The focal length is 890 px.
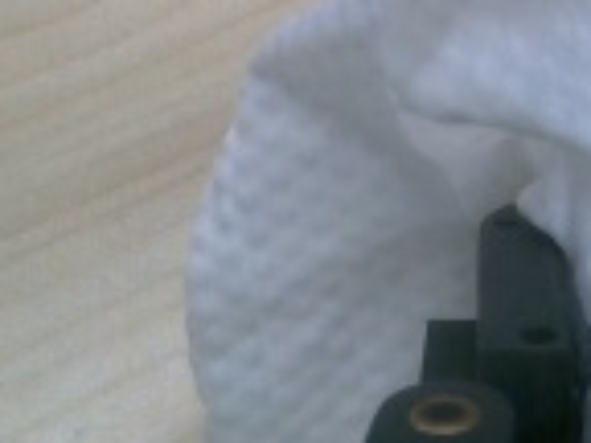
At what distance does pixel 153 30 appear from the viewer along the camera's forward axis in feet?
0.560

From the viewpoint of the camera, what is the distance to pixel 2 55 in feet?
0.545

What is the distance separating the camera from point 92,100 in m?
0.164

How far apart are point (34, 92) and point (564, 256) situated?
10.8cm

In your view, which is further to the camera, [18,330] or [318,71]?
[18,330]

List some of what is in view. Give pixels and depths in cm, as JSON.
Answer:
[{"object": "white wipe", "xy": [486, 157], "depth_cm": 9.4}]

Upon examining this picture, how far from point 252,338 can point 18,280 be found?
6.0 cm

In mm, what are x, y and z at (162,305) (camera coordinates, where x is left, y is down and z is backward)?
(20, 13, -149)

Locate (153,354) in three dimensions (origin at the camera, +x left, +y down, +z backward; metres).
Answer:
(0.021, 0.021, -0.146)

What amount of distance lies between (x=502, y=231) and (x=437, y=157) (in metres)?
0.011

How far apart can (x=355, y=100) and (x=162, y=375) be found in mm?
66

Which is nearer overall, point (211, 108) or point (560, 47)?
point (560, 47)

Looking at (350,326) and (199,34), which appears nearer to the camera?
(350,326)

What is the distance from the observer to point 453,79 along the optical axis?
8.8 centimetres

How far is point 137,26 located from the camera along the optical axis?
0.171 m

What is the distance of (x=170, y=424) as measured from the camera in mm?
141

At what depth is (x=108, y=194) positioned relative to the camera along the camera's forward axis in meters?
0.156

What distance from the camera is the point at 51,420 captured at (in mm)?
141
